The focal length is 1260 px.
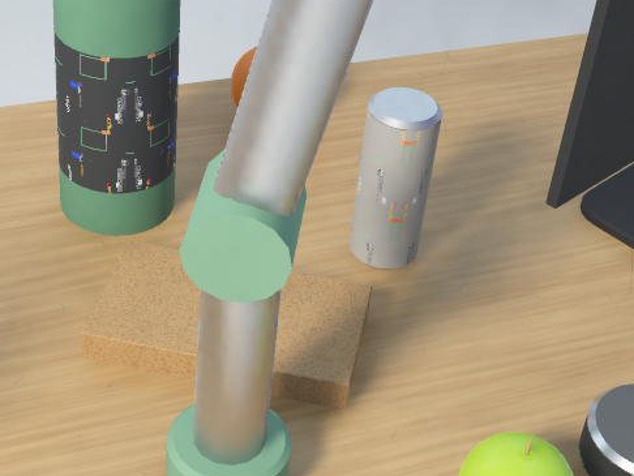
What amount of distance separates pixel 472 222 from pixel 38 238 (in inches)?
13.37

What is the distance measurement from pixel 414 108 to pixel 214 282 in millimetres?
289

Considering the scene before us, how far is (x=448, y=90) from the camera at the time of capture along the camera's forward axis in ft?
3.82

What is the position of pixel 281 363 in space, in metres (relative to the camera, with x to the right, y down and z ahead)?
(-0.024, 0.082, 0.829)

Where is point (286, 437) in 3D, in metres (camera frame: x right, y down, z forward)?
(-0.019, 0.121, 0.764)

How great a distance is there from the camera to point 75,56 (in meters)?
0.86

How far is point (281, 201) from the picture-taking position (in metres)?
0.62

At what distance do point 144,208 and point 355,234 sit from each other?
160 millimetres

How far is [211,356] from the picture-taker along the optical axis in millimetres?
694

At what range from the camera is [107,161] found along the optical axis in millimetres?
911

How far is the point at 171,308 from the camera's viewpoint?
86.1 centimetres

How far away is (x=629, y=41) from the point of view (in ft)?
2.46

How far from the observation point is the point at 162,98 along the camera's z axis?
0.90 m

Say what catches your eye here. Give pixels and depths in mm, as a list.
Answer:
- bottle [116,35]: 847 mm
- box [165,325]: 847 mm
- can [394,176]: 893 mm

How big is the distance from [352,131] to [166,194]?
20.9cm
